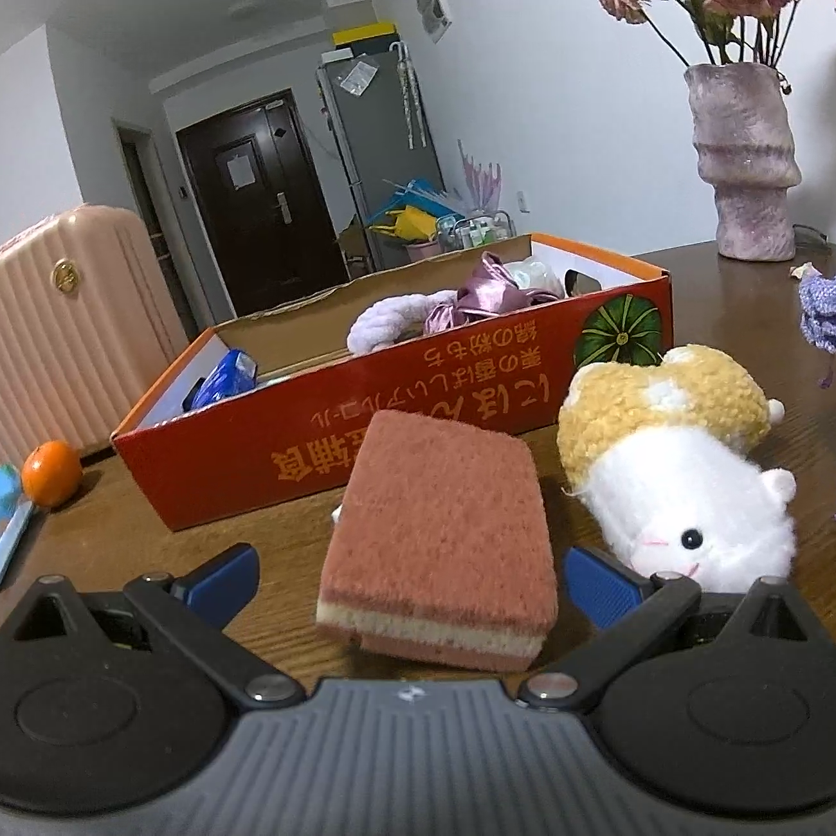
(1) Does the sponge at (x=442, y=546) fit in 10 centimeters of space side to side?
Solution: yes
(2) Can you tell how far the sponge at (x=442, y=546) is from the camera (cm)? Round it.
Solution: 14 centimeters
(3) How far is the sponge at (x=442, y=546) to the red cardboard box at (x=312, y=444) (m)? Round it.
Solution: 0.13 meters
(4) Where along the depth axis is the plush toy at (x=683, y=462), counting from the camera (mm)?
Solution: 137 millimeters
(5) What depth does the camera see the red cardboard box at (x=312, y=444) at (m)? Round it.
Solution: 0.25 meters
